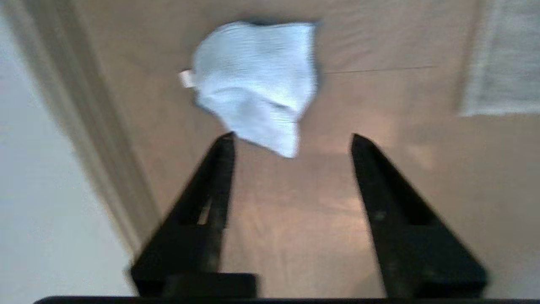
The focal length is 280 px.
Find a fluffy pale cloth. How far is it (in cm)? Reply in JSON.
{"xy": [254, 66], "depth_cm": 23.2}
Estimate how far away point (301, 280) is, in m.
0.484
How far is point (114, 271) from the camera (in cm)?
36.3
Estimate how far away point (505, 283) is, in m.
0.433
